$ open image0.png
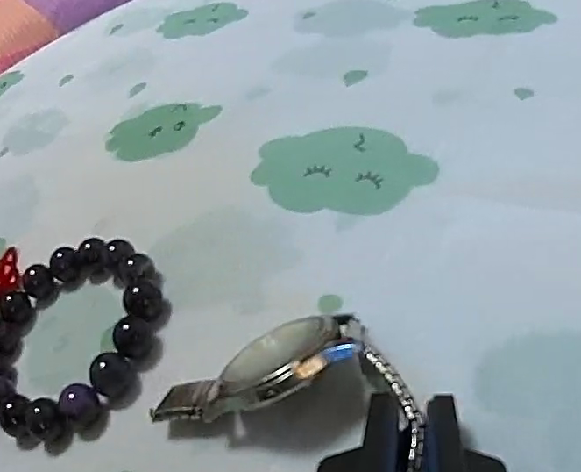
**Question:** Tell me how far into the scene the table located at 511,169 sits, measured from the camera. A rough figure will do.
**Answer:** 7 inches

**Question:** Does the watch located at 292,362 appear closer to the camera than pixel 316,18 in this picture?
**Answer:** yes

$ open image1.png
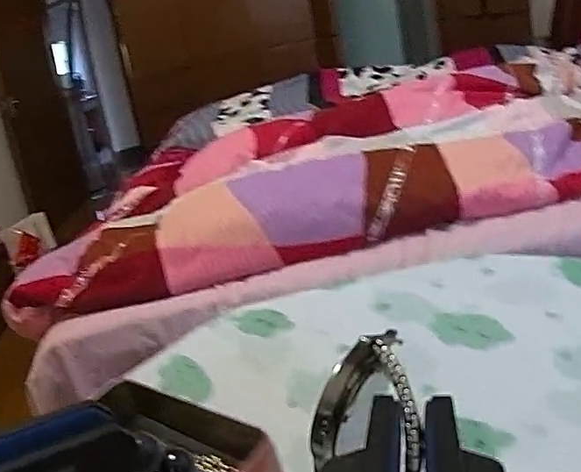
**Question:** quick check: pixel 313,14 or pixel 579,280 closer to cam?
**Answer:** pixel 579,280

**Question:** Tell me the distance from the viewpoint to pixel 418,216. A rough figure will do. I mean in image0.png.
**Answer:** 7 inches

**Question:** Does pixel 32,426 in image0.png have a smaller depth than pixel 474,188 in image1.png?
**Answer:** yes

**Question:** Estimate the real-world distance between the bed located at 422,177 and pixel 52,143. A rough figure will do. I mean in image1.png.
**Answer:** 137 inches

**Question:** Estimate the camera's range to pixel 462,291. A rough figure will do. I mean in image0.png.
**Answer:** 6 inches

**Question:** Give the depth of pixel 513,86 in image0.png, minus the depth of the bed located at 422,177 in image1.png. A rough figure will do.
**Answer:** -31 inches

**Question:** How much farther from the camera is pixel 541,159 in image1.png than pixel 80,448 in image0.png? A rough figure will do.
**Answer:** 34 inches

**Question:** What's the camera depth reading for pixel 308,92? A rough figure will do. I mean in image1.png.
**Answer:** 82 inches

